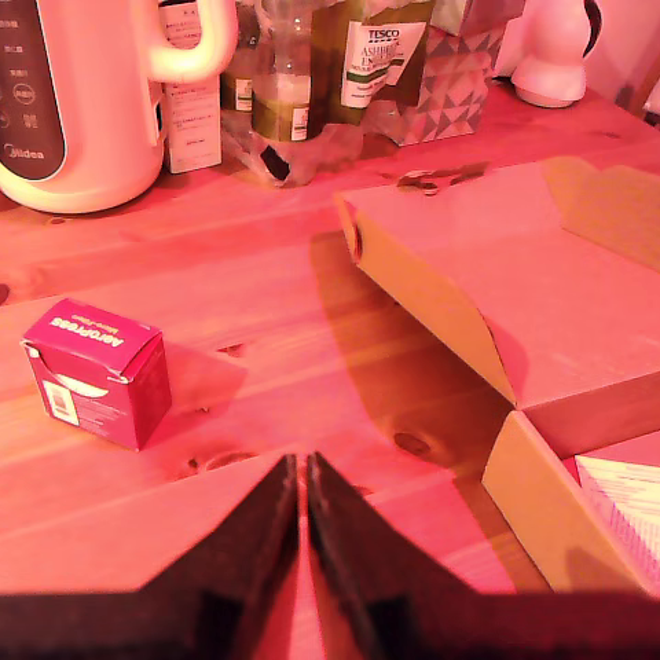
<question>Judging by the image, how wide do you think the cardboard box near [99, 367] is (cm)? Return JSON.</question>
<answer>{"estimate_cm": 9.3}</answer>
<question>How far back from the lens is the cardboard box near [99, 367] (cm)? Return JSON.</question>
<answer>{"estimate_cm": 32.6}</answer>
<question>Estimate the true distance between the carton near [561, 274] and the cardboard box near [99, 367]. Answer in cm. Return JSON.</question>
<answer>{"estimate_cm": 32.3}</answer>
